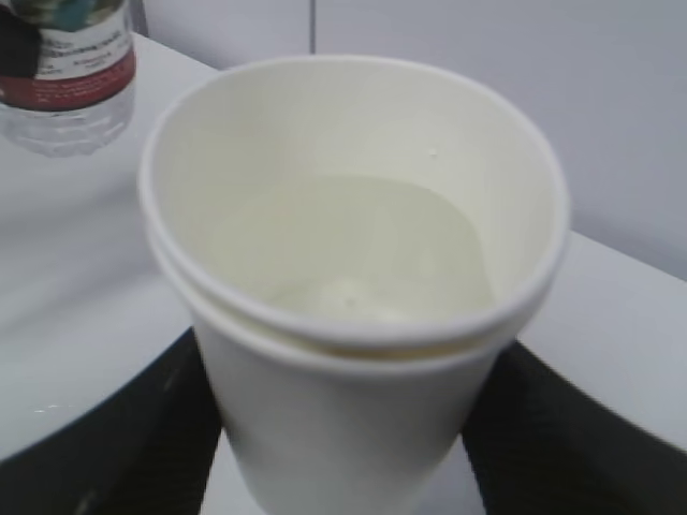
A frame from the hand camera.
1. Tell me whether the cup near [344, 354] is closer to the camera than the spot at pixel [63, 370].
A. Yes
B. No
A.
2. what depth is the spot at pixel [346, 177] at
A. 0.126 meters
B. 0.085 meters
A.
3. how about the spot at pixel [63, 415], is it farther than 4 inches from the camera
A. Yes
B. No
A.
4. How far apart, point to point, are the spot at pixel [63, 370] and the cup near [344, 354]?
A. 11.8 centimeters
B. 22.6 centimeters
B.
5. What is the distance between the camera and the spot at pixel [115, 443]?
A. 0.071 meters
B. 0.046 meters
A.
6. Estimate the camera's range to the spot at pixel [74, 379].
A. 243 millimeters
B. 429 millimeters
A.
